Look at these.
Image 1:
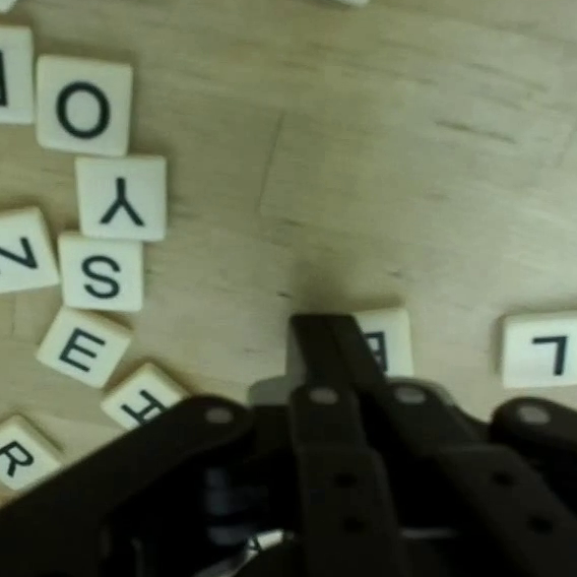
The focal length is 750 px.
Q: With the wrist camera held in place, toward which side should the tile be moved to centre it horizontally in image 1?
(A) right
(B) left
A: A
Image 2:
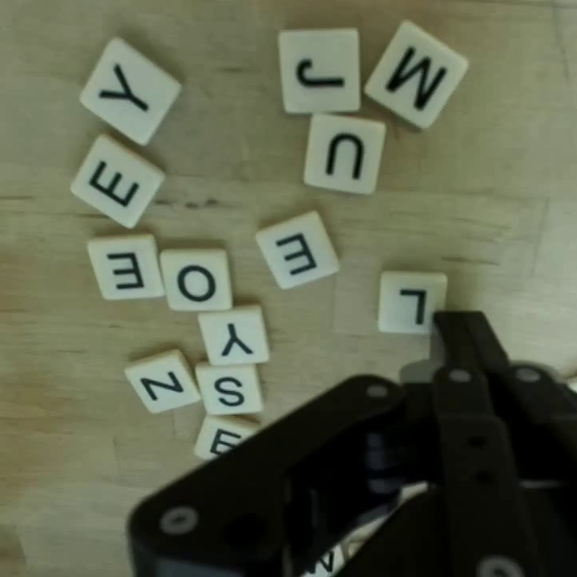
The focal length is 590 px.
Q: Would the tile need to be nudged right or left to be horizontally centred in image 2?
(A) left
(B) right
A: A
